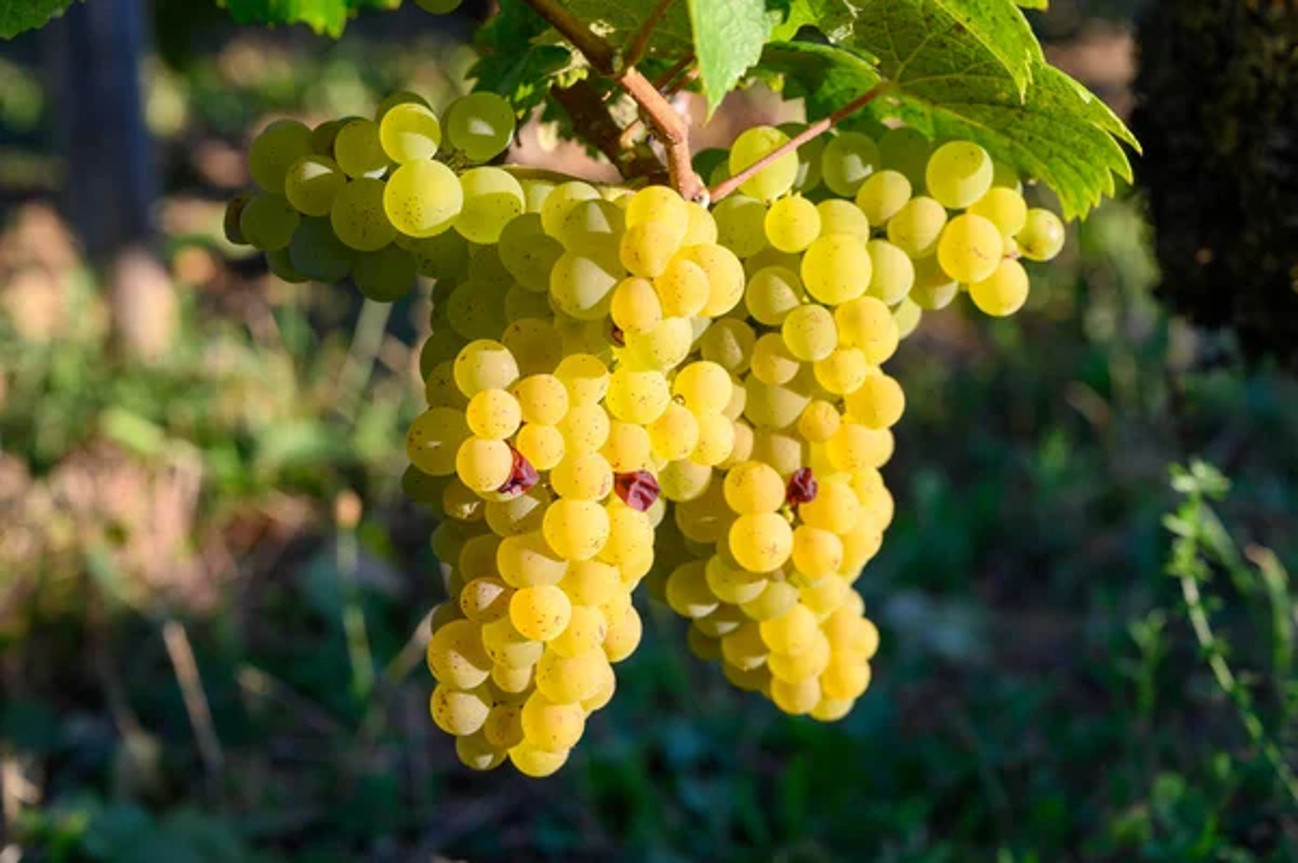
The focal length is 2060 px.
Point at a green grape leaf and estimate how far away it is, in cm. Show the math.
Location: (974, 111)
Edges: (766, 55), (1126, 158)
Apparent size = √((1126 − 766)² + (158 − 55)²) = 374 px
True size ≈ 8.1 cm
Depth = focal length × true size / apparent size = 2060 × 8.1 / 374 = 44.6 cm
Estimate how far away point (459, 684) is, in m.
0.430
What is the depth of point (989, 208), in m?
0.445
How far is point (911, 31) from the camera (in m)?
0.423
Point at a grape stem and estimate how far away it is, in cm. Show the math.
Location: (799, 141)
Edges: (710, 197), (890, 83)
Apparent size = √((890 − 710)² + (197 − 83)²) = 213 px
True size ≈ 4.4 cm
Depth = focal length × true size / apparent size = 2060 × 4.4 / 213 = 42.6 cm
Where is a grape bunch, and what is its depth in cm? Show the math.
Location: (643, 392)
Edges: (234, 236), (896, 418)
Apparent size = √((896 − 234)² + (418 − 236)²) = 687 px
True size ≈ 14.4 cm
Depth = focal length × true size / apparent size = 2060 × 14.4 / 687 = 43.2 cm
